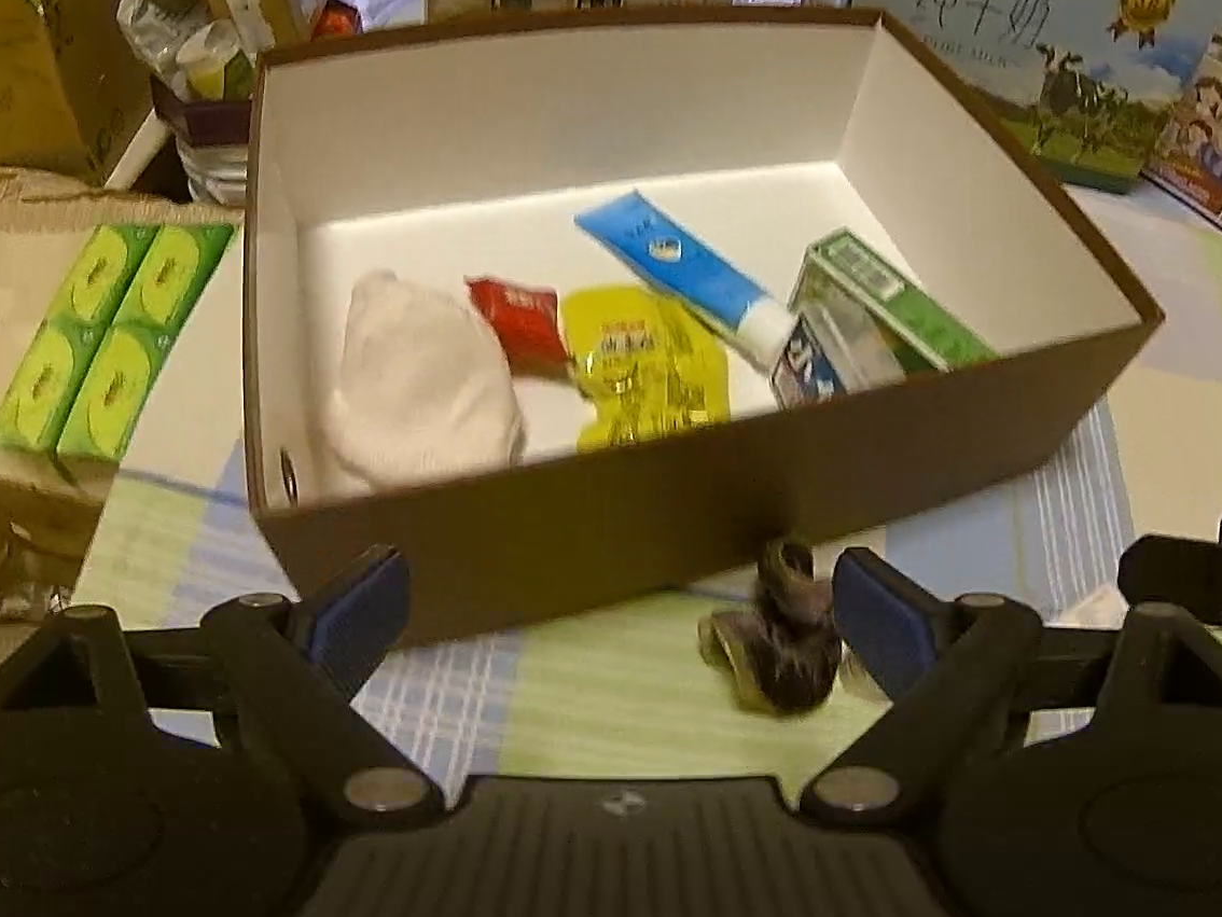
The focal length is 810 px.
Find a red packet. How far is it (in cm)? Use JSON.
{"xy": [522, 315], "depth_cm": 34.1}
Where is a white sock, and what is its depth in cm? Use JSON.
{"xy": [419, 379], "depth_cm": 29.0}
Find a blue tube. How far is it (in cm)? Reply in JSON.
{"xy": [678, 266], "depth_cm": 38.9}
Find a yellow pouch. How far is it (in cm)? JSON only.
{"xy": [640, 369], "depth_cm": 33.9}
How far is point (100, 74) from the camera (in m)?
0.800
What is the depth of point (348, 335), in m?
0.298
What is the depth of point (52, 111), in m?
0.748
